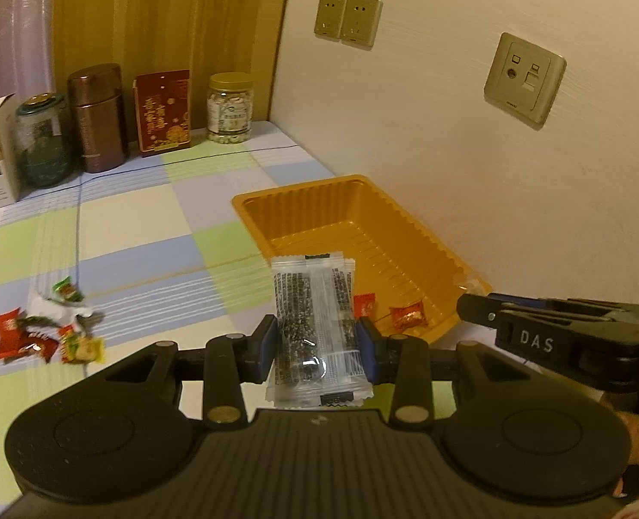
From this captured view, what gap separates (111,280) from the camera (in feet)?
1.108

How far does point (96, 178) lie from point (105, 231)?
17.0 centimetres

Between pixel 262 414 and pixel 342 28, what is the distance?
1.931 ft

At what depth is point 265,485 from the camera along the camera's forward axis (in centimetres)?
4.3

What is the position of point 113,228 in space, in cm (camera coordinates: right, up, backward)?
(-30.2, 4.2, -40.2)

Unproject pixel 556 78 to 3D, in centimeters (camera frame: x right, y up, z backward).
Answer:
(25.1, 18.7, -22.9)

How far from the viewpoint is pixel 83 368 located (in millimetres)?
252

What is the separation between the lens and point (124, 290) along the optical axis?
0.333 meters

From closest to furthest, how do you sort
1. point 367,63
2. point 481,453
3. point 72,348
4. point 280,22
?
point 481,453 < point 72,348 < point 367,63 < point 280,22

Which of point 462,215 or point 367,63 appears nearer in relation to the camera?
point 462,215

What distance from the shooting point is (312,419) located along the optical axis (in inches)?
2.44

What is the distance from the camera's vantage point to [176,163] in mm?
549

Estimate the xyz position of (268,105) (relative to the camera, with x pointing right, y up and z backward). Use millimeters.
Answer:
(-127, 382, -733)

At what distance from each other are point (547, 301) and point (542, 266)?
0.614 ft

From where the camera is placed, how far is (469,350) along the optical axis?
9.1cm

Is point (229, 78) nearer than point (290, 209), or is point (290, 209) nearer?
point (290, 209)

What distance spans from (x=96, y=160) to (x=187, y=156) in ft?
0.611

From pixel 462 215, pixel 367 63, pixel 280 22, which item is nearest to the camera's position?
pixel 462 215

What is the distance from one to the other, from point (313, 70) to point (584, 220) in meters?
0.546

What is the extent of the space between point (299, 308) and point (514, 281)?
32.7 cm

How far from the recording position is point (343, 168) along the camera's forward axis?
1.907 feet

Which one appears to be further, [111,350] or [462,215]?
[462,215]

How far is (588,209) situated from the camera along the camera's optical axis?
9.87 inches
